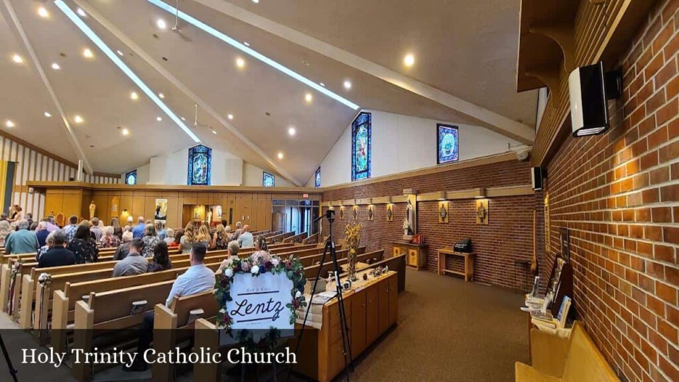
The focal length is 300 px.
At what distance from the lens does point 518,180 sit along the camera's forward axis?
20.7ft

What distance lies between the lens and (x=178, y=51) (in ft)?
28.6

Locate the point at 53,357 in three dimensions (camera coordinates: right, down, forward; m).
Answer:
(-2.95, 1.71, 3.13)

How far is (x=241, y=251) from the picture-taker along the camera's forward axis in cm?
672

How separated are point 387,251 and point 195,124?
8417 mm

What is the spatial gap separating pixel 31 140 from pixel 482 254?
17049 mm

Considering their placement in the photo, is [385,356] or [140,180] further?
[140,180]

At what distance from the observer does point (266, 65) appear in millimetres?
8461

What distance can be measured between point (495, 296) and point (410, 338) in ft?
9.28

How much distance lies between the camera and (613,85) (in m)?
1.40

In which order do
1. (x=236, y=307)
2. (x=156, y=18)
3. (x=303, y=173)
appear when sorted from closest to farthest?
1. (x=236, y=307)
2. (x=156, y=18)
3. (x=303, y=173)

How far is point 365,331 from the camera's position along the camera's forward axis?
3.48 metres

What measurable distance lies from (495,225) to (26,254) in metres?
9.03

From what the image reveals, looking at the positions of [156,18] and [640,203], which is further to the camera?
[156,18]

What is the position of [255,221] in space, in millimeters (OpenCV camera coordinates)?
(-4291, 1543, 15547)

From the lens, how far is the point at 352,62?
578 centimetres

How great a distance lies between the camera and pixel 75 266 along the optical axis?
4.18 metres

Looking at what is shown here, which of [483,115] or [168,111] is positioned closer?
[483,115]

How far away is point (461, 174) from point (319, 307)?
586 cm

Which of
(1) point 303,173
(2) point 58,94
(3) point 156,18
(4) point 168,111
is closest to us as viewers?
(3) point 156,18

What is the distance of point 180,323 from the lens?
280cm

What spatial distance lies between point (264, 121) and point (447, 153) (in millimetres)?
6796

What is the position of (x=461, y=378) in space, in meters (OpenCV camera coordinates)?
(1.19, 1.83, 2.97)
